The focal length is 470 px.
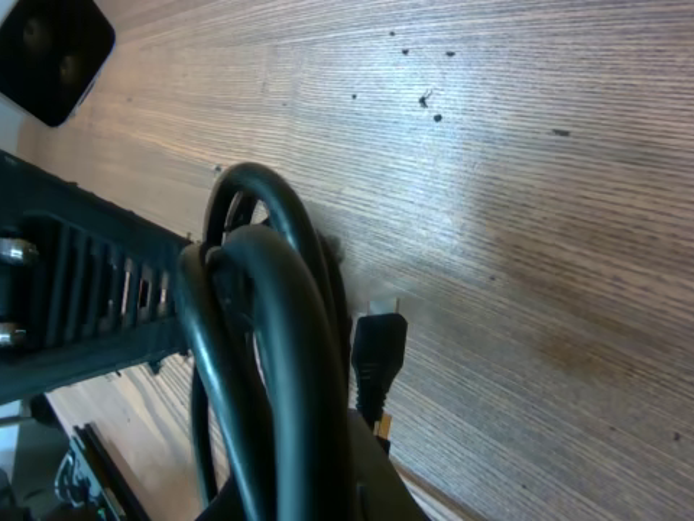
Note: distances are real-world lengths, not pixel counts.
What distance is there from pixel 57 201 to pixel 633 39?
8.45 inches

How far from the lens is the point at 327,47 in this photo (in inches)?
12.02

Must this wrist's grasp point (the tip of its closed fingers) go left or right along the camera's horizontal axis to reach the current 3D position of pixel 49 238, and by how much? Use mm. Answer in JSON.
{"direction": "left", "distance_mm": 68}

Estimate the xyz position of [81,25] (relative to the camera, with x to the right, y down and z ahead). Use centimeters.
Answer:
(-8.4, -7.4, 14.1)

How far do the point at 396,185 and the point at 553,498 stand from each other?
0.167 metres

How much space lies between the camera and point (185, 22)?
17.05 inches

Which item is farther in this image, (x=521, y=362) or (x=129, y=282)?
(x=521, y=362)

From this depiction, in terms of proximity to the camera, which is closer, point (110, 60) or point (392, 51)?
point (392, 51)

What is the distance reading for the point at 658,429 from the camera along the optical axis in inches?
7.18

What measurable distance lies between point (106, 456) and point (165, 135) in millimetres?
369

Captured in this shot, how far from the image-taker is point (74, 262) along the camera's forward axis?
11.3 cm

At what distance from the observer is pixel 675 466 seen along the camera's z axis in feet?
0.586

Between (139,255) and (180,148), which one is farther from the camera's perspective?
(180,148)

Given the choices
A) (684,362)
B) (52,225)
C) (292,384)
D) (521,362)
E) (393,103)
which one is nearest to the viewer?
(292,384)

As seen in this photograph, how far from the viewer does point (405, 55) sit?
0.264 m

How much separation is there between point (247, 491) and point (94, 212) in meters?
0.087

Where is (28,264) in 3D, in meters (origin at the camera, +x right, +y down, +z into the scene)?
(-0.077, 0.001, 0.108)

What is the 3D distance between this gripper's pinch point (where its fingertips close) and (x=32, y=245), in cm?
8.2

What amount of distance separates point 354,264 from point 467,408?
0.336ft

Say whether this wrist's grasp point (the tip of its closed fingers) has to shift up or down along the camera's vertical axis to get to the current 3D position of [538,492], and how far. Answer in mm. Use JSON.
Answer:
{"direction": "down", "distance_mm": 67}

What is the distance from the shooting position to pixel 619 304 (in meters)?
0.192

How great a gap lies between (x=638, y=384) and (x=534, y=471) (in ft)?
0.195

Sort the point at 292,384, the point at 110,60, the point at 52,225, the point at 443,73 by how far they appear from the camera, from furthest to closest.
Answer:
the point at 110,60 > the point at 443,73 > the point at 52,225 > the point at 292,384

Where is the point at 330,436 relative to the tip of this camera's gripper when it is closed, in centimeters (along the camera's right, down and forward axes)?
(0.4, -1.3, -3.6)

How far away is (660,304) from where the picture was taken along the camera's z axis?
183 millimetres

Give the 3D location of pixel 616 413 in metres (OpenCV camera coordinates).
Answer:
(0.107, 0.061, 0.192)

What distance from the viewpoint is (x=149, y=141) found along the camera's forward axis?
0.474 metres
